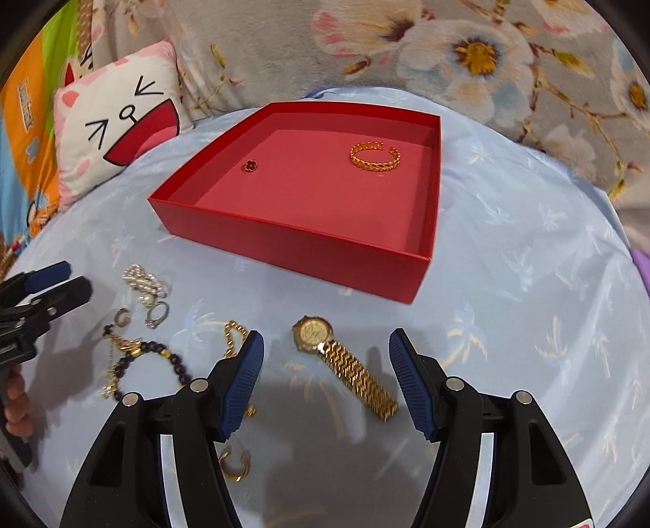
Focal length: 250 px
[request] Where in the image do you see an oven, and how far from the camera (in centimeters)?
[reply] I'd need a view that shows the oven, and this one doesn't.
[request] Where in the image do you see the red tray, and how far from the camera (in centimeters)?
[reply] column 284, row 252, 17 centimetres
